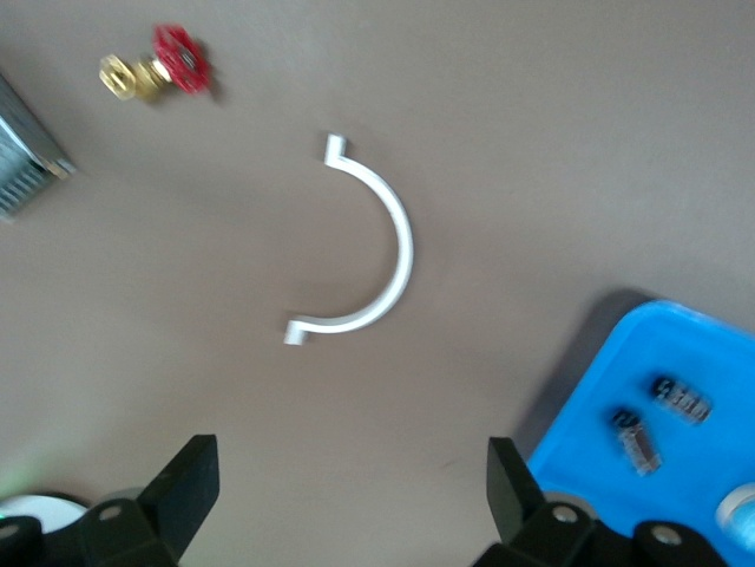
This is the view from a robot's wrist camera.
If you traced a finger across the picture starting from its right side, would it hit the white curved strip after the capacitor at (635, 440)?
yes
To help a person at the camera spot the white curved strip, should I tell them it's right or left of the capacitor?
left
